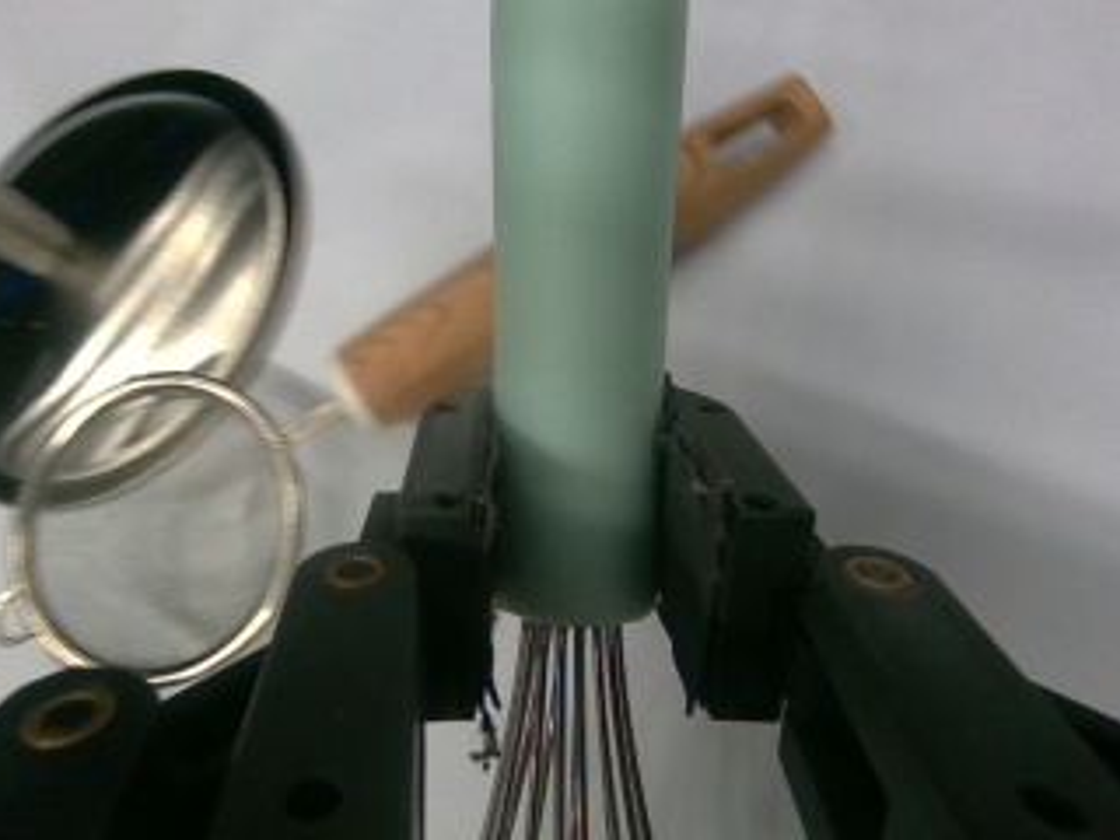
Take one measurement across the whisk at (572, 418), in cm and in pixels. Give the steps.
True size ≈ 2.0 cm
Edges: (496, 418), (657, 420)
Apparent size = √((657 - 496)² + (420 - 418)²) = 161 px
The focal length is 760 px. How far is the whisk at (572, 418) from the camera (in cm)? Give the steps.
Distance from the camera = focal length · true size / apparent size = 760 · 2.0 / 161 = 9.4 cm
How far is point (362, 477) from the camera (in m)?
0.186
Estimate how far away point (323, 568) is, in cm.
7.2
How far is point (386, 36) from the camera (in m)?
0.227
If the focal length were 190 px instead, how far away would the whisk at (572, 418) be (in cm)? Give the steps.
Distance from the camera = focal length · true size / apparent size = 190 · 2.0 / 161 = 2.4 cm
